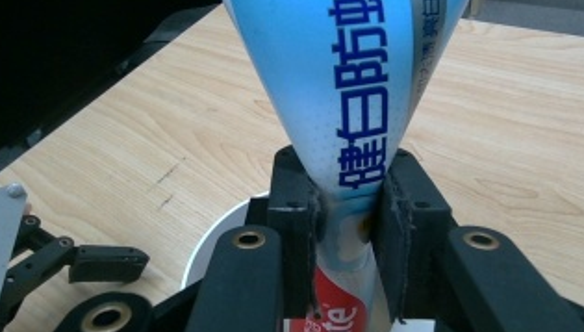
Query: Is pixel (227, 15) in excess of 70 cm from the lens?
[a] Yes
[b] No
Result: b
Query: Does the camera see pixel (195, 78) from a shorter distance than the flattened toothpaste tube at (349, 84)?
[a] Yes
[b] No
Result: b
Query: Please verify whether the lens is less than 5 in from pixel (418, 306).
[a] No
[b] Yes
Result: b
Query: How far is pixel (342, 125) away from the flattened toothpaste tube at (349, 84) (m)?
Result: 0.008 m
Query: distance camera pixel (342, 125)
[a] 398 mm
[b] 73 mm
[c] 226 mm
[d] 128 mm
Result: b
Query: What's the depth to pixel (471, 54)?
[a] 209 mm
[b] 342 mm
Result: b
